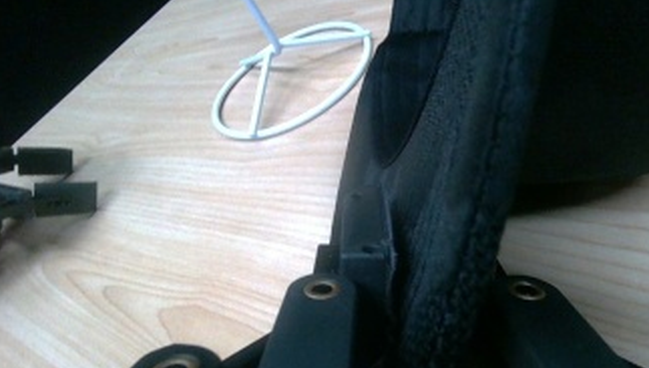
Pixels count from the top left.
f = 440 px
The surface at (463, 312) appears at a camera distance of 6.1 cm.
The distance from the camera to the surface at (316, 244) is 21.9 cm.
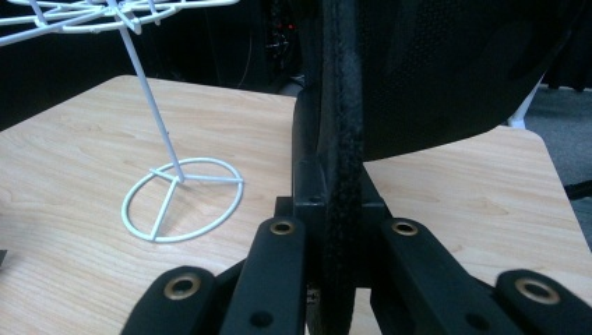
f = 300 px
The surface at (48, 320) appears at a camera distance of 24.8 cm.
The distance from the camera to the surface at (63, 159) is 42.6 cm.
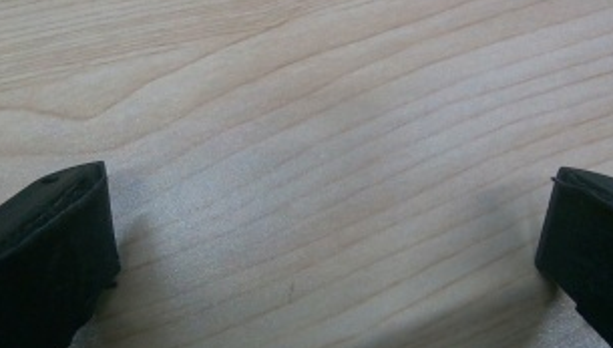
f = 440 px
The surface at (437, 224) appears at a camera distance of 10.3 cm.
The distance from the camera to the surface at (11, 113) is 10.7 cm.
